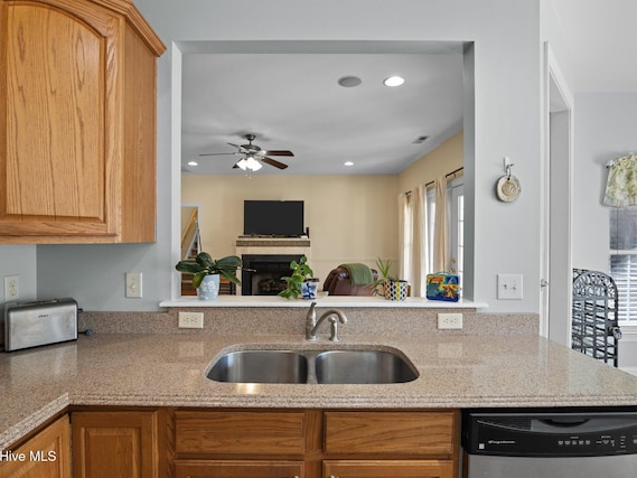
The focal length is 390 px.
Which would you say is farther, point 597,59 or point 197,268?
point 597,59

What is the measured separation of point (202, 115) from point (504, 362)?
337 cm

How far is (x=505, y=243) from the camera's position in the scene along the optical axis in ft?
5.89

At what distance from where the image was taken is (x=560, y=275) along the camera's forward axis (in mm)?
2661

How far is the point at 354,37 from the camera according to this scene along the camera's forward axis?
178 cm

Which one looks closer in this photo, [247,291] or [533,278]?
[533,278]

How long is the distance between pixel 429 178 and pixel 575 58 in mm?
2394

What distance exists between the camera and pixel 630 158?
3.43 metres

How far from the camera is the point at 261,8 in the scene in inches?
70.2

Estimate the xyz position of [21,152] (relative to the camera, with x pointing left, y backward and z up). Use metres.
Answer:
(0.93, -1.20, 0.27)

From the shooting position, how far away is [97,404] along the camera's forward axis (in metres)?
1.12

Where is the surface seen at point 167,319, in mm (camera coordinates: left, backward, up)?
(693, -1755, -369)

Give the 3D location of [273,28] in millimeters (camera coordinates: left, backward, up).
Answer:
(208, -1780, 973)

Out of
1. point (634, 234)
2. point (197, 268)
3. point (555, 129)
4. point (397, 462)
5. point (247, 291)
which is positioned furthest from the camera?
point (247, 291)

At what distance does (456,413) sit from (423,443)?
0.13 metres

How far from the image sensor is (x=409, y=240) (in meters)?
6.46

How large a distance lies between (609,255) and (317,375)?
10.9ft

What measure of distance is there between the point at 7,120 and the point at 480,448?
5.67 ft

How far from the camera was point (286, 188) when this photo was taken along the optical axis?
7.14 meters

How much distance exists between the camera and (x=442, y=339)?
1.71m

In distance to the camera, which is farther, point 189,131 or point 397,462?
point 189,131

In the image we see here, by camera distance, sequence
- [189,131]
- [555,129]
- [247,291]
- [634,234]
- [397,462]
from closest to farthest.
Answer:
[397,462] → [555,129] → [634,234] → [189,131] → [247,291]

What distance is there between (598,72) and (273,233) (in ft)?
16.3
